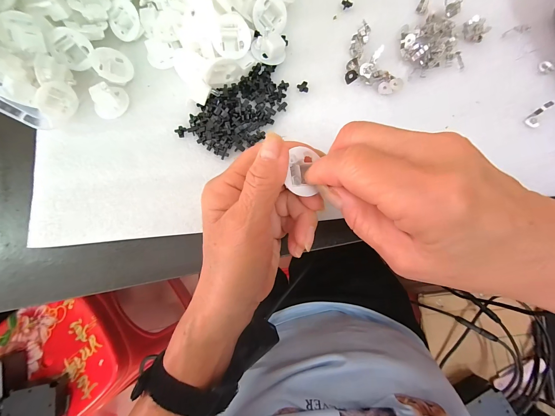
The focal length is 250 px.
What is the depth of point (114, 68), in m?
0.224
